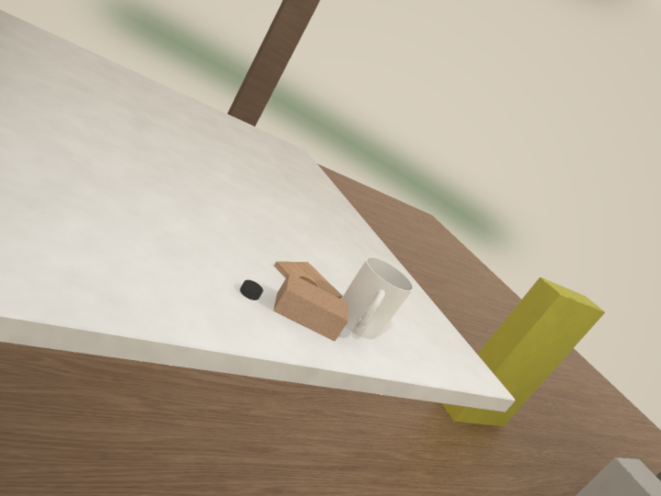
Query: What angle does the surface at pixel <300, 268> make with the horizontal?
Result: 0°
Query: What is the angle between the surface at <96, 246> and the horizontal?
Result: 0°
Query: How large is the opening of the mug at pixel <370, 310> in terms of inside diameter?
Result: 7.6 cm
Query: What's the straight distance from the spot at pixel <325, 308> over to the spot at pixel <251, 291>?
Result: 9.6 cm
